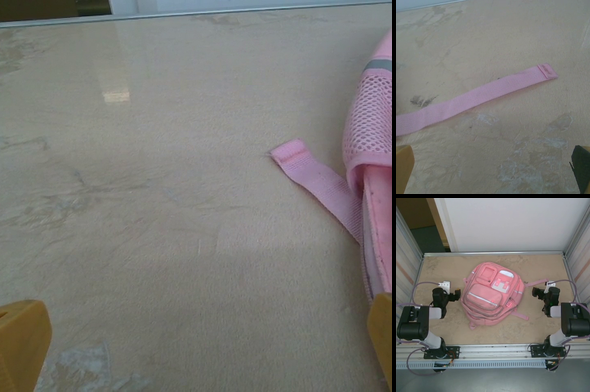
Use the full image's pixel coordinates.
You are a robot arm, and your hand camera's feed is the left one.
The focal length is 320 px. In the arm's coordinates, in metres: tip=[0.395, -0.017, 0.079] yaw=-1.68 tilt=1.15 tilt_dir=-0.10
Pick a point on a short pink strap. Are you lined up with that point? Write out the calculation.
Short pink strap: at (317, 181)
Where the gripper would land, going straight down: (207, 361)
Offset right in the image ~ 0.071 m
Offset up in the image ~ 0.105 m
Image right, in the arm's axes = (cos(yaw), sin(yaw)) = (cos(-1.68), sin(-1.68)) = (-0.109, -0.994)
Image up, in the arm's axes = (-sin(yaw), cos(yaw)) = (0.994, -0.109)
Move = offset right * image right + offset up * image up = 0.071 * (-0.109, -0.994) + 0.105 * (0.994, -0.109) = (0.097, -0.082) m
Target = tip + move = (0.395, -0.017) + (0.097, -0.082) = (0.492, -0.099) m
Length of the move = sqrt(0.097**2 + (-0.082)**2) = 0.127 m
Lined up (within 0.02 m)? 0.127 >= 0.02, so no
